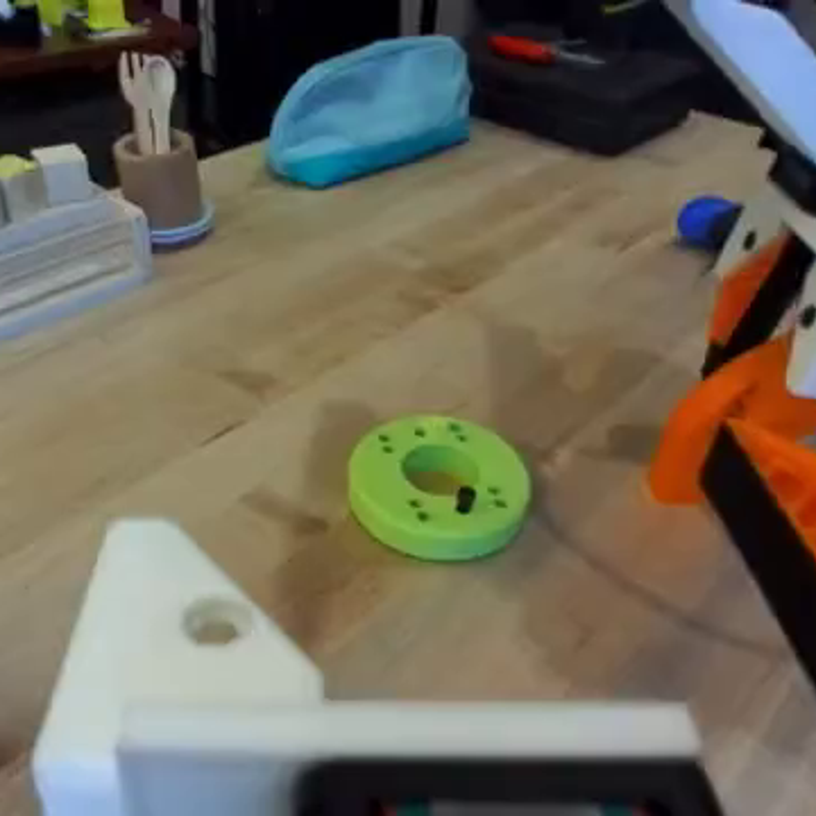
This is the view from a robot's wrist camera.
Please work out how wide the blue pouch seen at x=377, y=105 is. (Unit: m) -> 0.097 metres.
